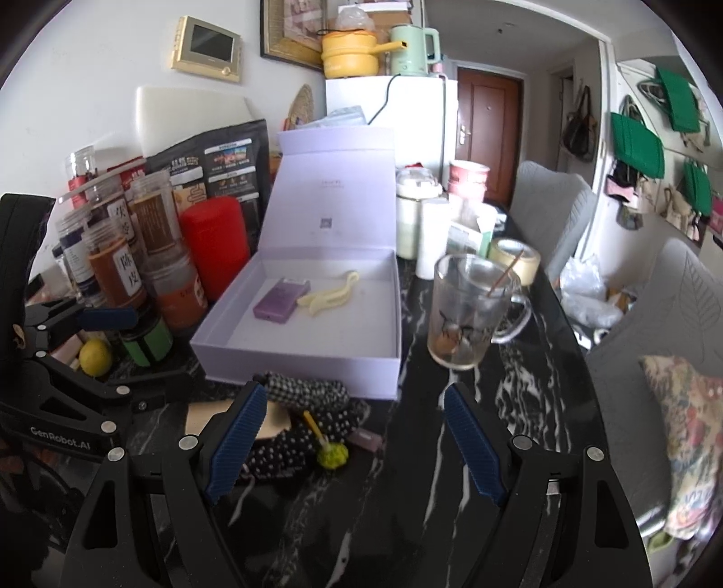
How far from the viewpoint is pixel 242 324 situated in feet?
1.20

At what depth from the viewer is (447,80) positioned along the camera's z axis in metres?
0.72

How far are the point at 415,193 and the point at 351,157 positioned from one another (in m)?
0.15

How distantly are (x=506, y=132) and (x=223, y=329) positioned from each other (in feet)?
12.97

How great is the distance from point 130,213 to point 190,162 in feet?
0.52

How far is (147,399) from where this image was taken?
103 millimetres

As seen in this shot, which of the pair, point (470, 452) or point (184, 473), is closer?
point (184, 473)

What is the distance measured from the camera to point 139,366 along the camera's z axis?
11.75 inches

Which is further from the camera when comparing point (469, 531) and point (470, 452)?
point (469, 531)

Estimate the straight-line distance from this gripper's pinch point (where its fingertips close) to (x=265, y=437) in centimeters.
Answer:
12.3

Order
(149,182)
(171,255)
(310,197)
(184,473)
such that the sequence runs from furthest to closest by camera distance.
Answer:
(310,197), (171,255), (149,182), (184,473)

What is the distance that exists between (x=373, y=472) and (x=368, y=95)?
1.11 m

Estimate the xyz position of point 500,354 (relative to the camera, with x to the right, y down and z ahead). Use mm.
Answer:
(182, 58, 313)

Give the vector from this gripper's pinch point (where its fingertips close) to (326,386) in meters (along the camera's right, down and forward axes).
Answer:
(-0.028, 0.037, 0.124)

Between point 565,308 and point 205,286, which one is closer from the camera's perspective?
point 205,286

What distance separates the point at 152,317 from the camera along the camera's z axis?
11.26 inches

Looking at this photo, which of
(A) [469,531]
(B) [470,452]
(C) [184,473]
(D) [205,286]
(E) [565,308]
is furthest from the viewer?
(E) [565,308]

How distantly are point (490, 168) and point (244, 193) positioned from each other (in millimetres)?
3734

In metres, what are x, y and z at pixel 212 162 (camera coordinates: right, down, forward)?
(-0.246, -0.252, 0.387)

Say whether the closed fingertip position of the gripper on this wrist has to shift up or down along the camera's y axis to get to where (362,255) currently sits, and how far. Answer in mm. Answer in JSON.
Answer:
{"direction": "up", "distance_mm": 118}

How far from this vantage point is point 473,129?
2.86 m

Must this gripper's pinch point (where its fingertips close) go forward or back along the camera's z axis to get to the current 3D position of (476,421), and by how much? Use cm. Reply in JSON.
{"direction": "back", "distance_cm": 4.6}

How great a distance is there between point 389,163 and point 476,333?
35.4 centimetres

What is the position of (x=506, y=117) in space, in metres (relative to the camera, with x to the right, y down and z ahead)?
(1.952, -2.474, 2.576)

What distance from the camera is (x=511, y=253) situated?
0.47 metres

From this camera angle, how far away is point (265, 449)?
0.19m

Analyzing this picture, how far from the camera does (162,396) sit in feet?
0.37
